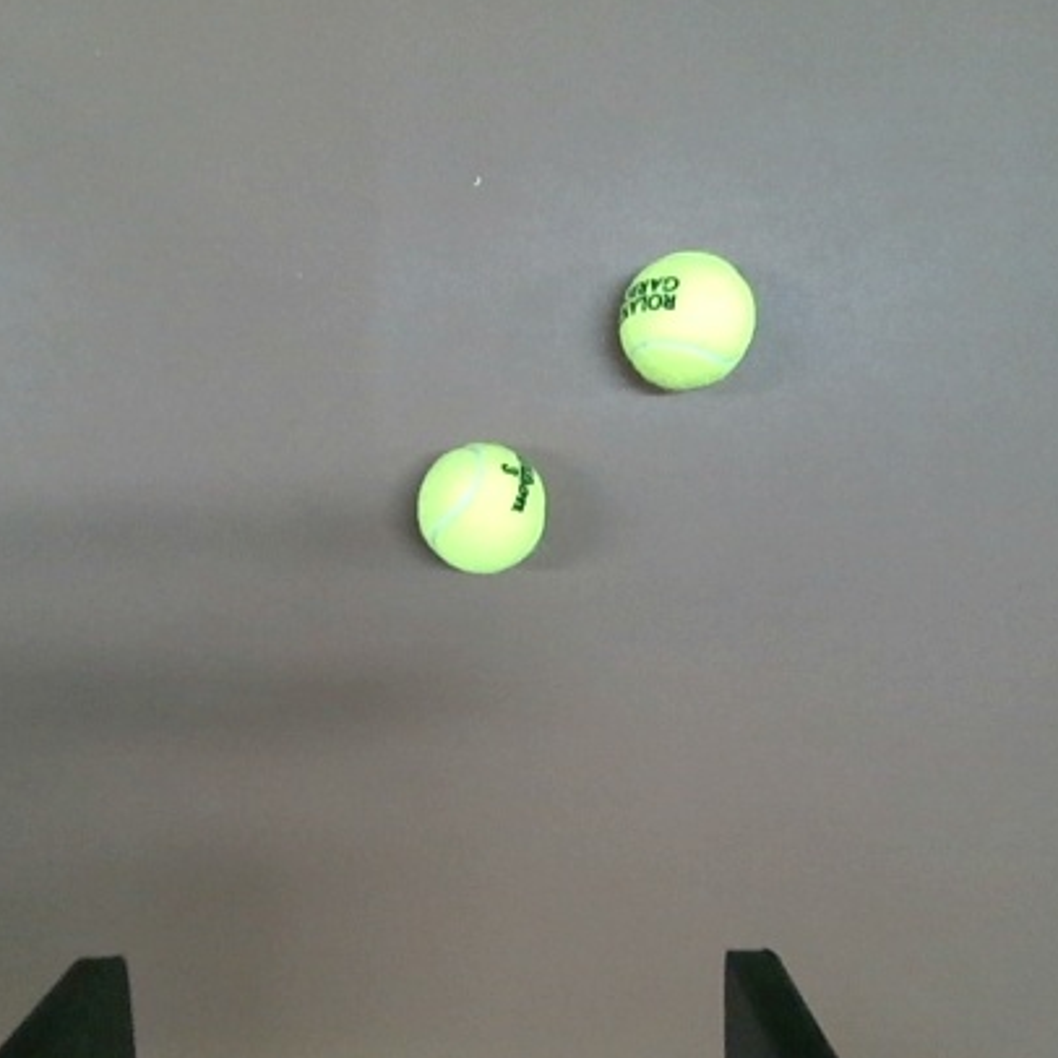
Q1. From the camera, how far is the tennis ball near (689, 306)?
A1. I'd estimate 48.3 cm.

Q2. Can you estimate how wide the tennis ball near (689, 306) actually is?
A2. 6.5 cm

